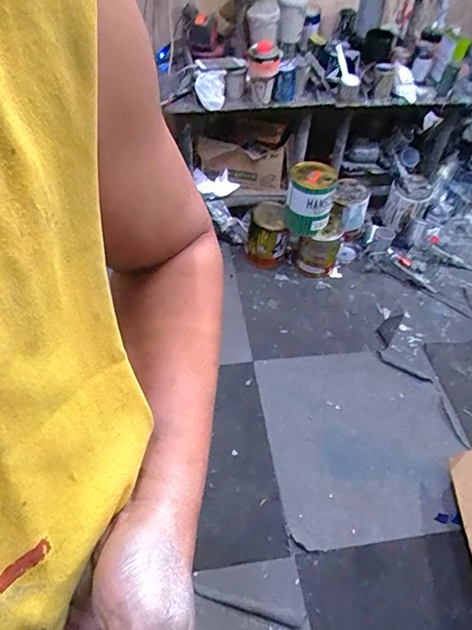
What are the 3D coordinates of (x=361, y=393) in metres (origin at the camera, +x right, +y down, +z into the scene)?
(0.411, 0.257, 1.534)

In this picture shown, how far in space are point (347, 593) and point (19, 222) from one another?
4.087 feet

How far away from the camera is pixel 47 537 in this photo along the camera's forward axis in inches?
8.96

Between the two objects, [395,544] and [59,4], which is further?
[395,544]

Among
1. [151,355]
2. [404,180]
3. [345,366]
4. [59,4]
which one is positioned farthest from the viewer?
[404,180]

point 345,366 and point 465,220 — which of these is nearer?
point 345,366

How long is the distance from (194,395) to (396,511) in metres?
1.165

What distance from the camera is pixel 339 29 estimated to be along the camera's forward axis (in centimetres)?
186.2

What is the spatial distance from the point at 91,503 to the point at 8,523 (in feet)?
0.165

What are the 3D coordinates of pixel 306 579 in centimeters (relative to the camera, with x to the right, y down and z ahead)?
(17.4, 65.3, 115.5)

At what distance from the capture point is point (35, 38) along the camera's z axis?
0.548 feet

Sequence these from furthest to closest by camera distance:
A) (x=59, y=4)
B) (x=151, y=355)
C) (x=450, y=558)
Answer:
(x=450, y=558), (x=151, y=355), (x=59, y=4)

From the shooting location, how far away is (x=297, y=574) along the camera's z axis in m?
1.159

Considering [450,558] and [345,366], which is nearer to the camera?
[450,558]

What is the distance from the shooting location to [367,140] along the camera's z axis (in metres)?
1.913

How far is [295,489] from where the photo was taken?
1.295 m

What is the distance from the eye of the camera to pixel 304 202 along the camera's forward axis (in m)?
1.629

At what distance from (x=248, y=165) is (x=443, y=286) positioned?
925mm

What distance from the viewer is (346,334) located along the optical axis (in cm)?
168.2

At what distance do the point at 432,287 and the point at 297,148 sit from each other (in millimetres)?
764

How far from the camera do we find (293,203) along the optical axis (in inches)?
65.40

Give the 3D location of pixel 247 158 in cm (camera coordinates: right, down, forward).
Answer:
(4.6, -62.5, 187.0)

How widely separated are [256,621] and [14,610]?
1.049 metres
